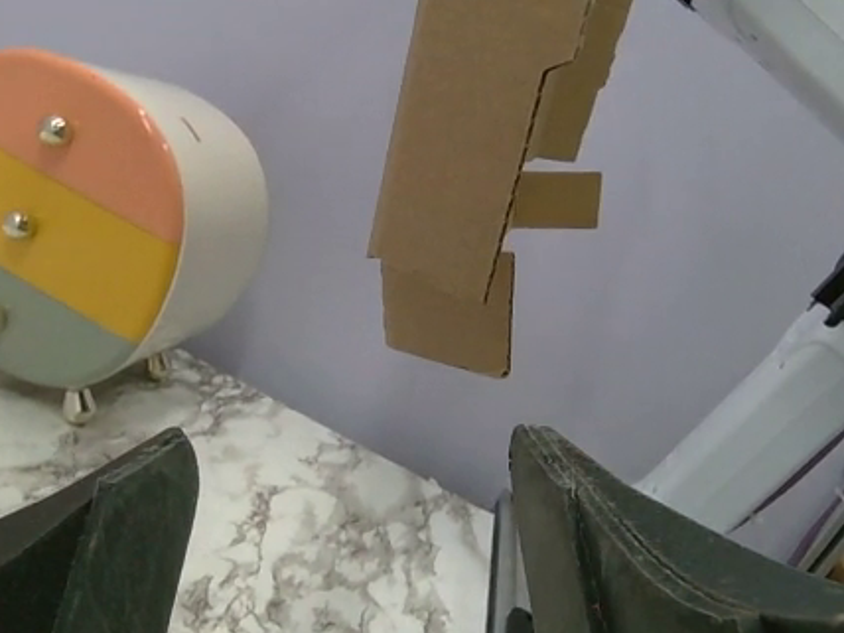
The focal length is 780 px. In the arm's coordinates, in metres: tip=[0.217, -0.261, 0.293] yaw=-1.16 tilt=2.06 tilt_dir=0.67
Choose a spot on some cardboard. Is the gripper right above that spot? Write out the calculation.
Cardboard: pixel (525, 0)
Going straight down, the gripper lands at: (352, 443)
Offset right in the image ≈ -0.008 m, ignoring height (the point only appears right of the landing spot because of the viewpoint)
Offset up in the image ≈ -0.008 m, ignoring height (the point only appears above the landing spot because of the viewpoint)
Image right, in the arm's axes = (cos(yaw), sin(yaw)) = (cos(-1.16), sin(-1.16)) = (0.399, -0.917)
Image up, in the arm's axes = (-sin(yaw), cos(yaw)) = (0.917, 0.399)
Move = offset right × image right + offset up × image up = -0.008 × (0.399, -0.917) + (-0.008) × (0.917, 0.399) = (-0.011, 0.004) m
New position = tip + move = (0.217, -0.261) + (-0.011, 0.004) = (0.206, -0.257) m
Distance to move = √((-0.011)² + 0.004²) = 0.012 m
Lined up (within 0.02 m)? 0.012 < 0.02, so yes
